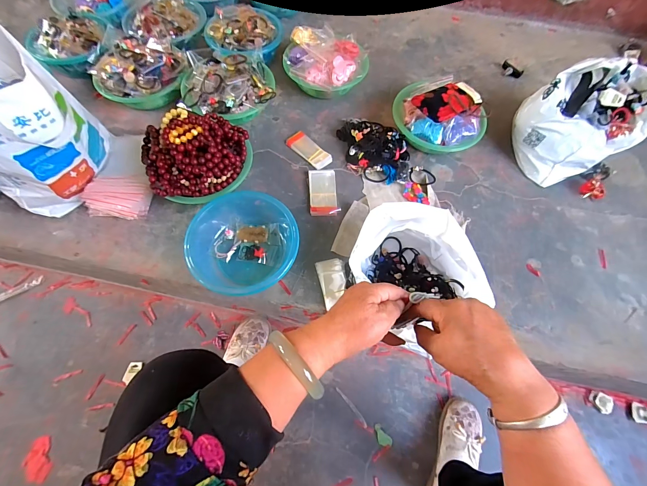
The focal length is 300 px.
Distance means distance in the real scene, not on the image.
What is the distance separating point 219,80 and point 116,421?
0.750 meters

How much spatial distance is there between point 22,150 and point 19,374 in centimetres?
56.5

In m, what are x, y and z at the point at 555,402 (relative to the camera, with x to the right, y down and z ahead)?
(0.189, 0.130, 0.243)

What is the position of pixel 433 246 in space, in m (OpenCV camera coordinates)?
(0.242, 0.007, 0.657)

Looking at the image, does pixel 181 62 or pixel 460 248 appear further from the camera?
pixel 181 62

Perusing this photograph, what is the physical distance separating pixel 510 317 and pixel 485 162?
42.2cm

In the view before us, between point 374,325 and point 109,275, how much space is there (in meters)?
0.681

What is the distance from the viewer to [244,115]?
0.773 m

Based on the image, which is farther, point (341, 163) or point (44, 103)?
point (341, 163)

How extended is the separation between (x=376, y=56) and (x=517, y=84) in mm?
463

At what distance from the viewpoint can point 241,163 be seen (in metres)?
0.691

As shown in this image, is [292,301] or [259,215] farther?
[259,215]

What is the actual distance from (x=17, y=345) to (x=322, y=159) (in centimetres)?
91.3

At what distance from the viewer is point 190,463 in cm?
22.7

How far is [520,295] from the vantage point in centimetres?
66.1

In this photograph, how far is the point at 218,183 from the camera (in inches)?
25.82

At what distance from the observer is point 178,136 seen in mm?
619

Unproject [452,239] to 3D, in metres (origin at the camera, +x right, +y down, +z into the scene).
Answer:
(0.239, -0.006, 0.552)

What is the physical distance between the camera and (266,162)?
77.6cm

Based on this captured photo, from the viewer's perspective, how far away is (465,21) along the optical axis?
1092mm

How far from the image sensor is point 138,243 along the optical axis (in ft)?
2.207
